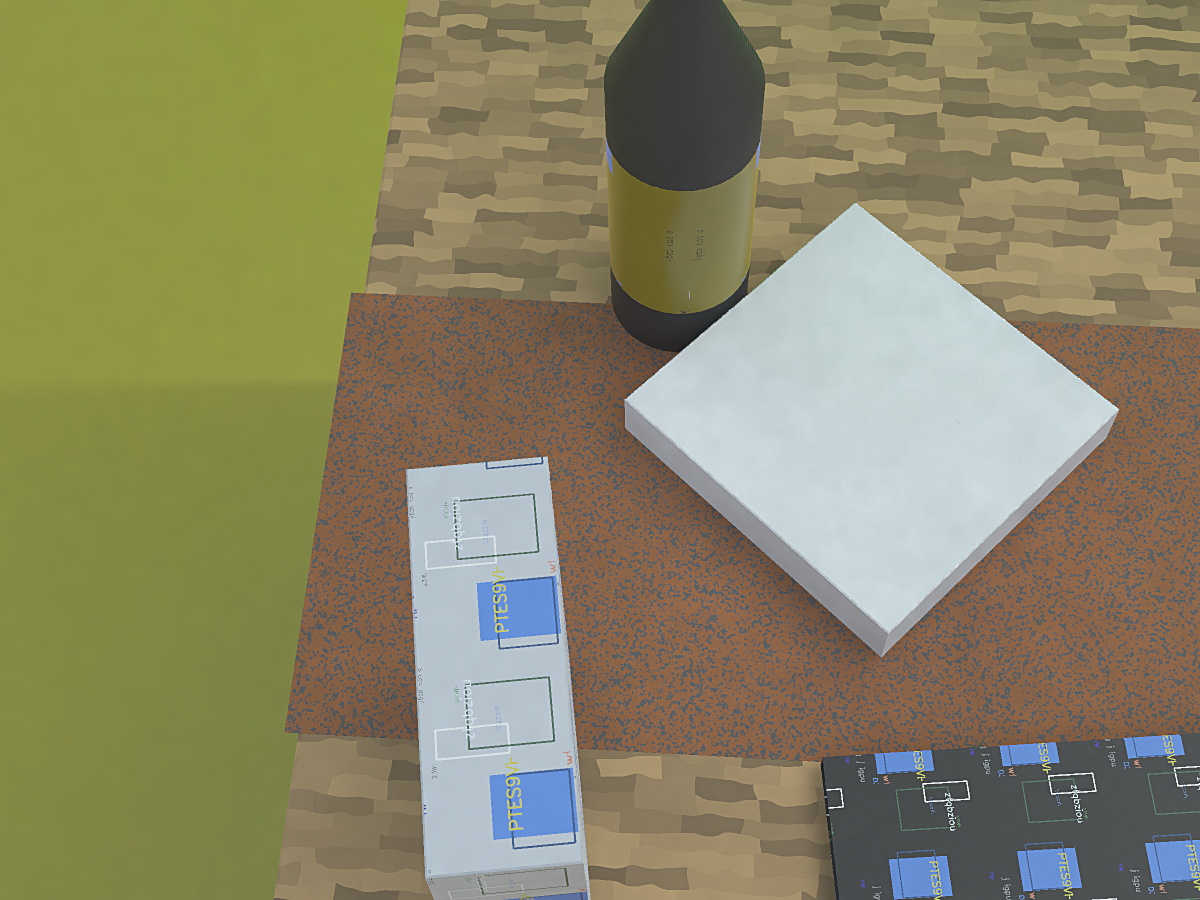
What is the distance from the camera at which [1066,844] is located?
86.5cm

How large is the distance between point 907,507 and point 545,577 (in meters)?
0.284

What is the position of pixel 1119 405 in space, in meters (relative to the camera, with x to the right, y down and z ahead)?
(0.280, -0.024, 0.989)

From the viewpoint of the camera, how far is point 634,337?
1.015 m

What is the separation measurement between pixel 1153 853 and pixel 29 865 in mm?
1081

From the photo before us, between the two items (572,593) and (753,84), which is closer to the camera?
(753,84)

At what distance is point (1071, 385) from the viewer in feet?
3.141

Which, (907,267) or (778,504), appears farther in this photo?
(907,267)

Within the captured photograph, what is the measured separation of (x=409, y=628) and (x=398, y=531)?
55 mm

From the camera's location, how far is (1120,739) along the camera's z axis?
0.890 metres

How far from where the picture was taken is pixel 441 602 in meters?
0.701

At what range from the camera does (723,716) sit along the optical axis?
0.912m

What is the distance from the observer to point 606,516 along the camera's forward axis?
3.166ft

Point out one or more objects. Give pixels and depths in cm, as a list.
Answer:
- box (494, 686): 68.5 cm

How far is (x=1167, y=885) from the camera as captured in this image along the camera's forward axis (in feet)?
2.806

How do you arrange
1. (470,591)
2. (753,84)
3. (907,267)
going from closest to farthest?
(470,591) < (753,84) < (907,267)

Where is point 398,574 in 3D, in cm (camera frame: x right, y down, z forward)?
(-10.4, 6.5, 95.2)

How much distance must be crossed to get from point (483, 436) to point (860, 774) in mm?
270
